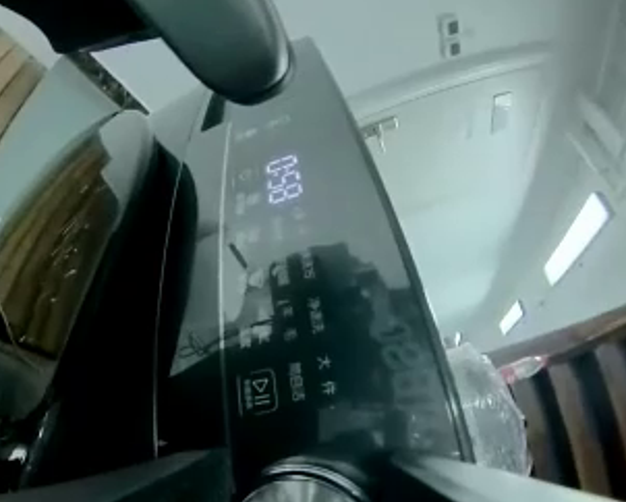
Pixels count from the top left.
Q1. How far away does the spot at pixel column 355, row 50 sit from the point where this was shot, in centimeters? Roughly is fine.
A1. 135 centimeters

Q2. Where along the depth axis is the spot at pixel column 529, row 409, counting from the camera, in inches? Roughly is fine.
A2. 54 inches

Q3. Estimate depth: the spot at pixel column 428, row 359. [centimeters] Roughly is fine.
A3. 11 centimeters

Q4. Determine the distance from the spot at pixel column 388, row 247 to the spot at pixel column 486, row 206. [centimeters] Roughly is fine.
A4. 271 centimeters

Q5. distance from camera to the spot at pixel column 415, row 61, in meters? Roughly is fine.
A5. 1.41 meters

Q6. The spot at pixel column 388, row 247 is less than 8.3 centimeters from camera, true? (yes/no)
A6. no

